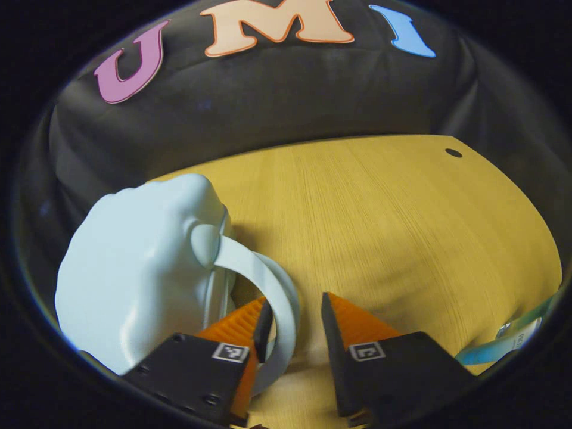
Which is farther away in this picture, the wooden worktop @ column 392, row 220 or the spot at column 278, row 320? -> The wooden worktop @ column 392, row 220
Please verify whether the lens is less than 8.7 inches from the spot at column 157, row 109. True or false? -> False
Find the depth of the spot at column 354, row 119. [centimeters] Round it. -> 43 centimeters
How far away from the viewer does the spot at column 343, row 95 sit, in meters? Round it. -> 0.37 meters
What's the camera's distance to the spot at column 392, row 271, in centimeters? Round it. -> 18 centimeters
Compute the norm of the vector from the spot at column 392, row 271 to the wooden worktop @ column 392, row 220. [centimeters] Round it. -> 9 centimeters
